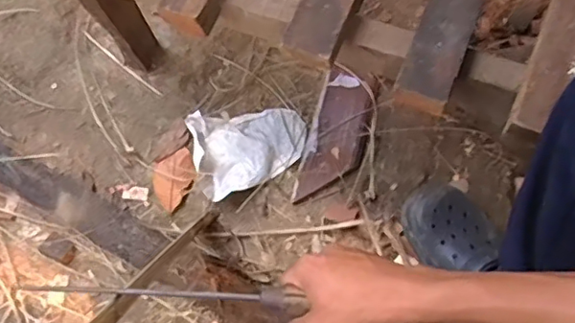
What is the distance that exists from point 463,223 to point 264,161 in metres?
0.316

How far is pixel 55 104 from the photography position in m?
1.009

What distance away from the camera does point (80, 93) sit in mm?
1008

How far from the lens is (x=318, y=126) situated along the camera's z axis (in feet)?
3.043

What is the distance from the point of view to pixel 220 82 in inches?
38.16

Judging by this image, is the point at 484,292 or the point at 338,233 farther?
the point at 338,233

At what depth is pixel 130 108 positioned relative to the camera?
38.84 inches

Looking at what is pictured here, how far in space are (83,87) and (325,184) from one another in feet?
1.470

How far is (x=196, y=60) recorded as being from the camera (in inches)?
39.56

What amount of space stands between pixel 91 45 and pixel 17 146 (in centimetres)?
20.9

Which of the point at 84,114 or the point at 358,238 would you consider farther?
the point at 84,114

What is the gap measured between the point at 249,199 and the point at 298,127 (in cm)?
14.0

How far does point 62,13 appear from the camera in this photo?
1.070 m

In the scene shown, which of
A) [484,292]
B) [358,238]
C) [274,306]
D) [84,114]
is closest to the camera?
[484,292]

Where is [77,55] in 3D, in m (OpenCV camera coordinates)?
(-0.363, -0.187, 1.032)

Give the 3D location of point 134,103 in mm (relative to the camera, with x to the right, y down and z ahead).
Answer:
(-254, -100, 991)

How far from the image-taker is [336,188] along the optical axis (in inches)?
35.12

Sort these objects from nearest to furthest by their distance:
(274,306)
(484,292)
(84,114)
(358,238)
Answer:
(484,292)
(274,306)
(358,238)
(84,114)

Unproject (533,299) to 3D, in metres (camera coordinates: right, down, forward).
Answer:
(0.169, 0.094, 0.386)

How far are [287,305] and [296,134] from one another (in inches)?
18.75

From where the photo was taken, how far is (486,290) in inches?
15.81

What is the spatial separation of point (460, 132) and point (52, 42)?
0.726m

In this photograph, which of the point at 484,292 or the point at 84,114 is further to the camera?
the point at 84,114
